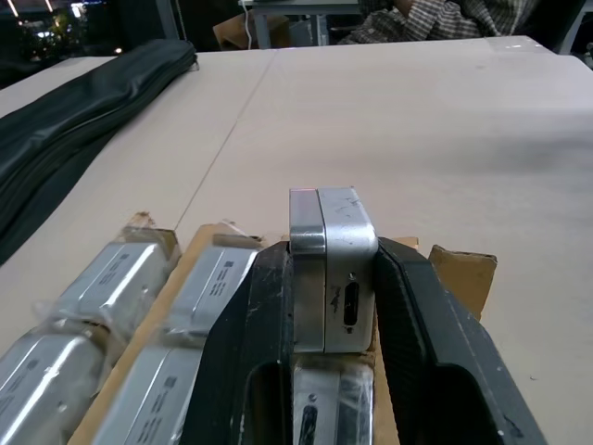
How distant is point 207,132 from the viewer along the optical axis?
35.3 cm

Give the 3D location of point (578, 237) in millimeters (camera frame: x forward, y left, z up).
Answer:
(202, -155, -7)

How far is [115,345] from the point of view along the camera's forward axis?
0.410 feet

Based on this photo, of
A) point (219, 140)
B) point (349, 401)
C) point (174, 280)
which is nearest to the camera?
point (349, 401)

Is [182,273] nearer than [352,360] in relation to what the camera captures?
No

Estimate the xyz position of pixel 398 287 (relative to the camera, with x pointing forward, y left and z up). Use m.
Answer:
(0.073, -0.020, -0.012)

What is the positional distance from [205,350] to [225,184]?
0.221m

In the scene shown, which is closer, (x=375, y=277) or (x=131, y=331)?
(x=375, y=277)

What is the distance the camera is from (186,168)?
11.73 inches

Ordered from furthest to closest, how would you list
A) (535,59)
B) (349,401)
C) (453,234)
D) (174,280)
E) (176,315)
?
(535,59) > (453,234) > (174,280) > (176,315) > (349,401)

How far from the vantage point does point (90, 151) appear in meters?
0.315

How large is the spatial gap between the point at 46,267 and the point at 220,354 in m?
0.204

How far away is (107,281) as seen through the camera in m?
0.140

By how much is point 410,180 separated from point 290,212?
17.9 cm

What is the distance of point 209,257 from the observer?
0.145 m

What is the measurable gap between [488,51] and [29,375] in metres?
0.614

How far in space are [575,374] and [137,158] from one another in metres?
0.325

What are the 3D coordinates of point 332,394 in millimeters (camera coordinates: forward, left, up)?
(93, -8, -43)

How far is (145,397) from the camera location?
0.321 feet

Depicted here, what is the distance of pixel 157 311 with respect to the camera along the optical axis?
0.131 m

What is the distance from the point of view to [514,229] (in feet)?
0.693

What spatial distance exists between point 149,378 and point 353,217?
0.239 ft
